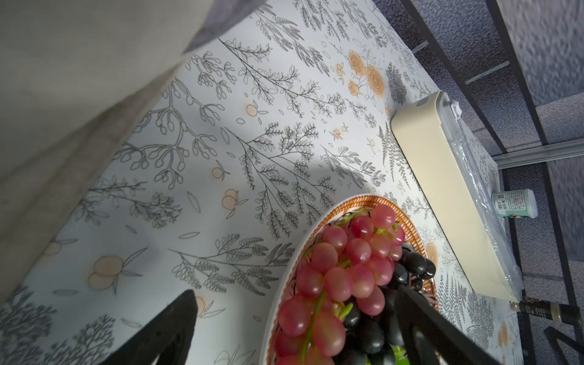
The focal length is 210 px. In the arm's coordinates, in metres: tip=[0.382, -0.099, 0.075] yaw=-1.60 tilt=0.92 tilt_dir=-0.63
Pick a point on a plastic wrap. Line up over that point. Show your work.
Plastic wrap: pixel (451, 123)
Going straight down, the gripper lands at: (275, 289)
Gap right in the picture ≈ 0.224 m
Gap up in the picture ≈ 0.150 m
Picture right, in the arm's axes = (cos(yaw), sin(yaw)) = (cos(-1.60), sin(-1.60)) = (-0.029, -1.000)
Picture up, in the arm's axes = (-sin(yaw), cos(yaw)) = (1.000, -0.029)
Move = gap right · picture right + gap up · picture up = 0.224 · (-0.029, -1.000) + 0.150 · (1.000, -0.029) = (0.144, -0.228) m
Goal = tip + move = (0.382, -0.099) + (0.144, -0.228) = (0.526, -0.327) m
Length of the move = √(0.144² + (-0.228)²) = 0.270 m
Lined up before the move (within 0.02 m)? 0.270 ≥ 0.02, so no
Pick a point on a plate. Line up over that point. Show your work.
Plate: pixel (368, 200)
Going straight down, the gripper lands at: (275, 289)
Gap right in the picture ≈ 0.088 m
Gap up in the picture ≈ 0.053 m
Picture right, in the arm's axes = (cos(yaw), sin(yaw)) = (cos(-1.60), sin(-1.60)) = (-0.029, -1.000)
Picture up, in the arm's axes = (-sin(yaw), cos(yaw)) = (1.000, -0.029)
Move = gap right · picture right + gap up · picture up = 0.088 · (-0.029, -1.000) + 0.053 · (1.000, -0.029) = (0.050, -0.090) m
Goal = tip + move = (0.382, -0.099) + (0.050, -0.090) = (0.432, -0.189) m
Length of the move = √(0.050² + (-0.090)²) = 0.103 m
Lined up before the move (within 0.02 m)? 0.103 ≥ 0.02, so no
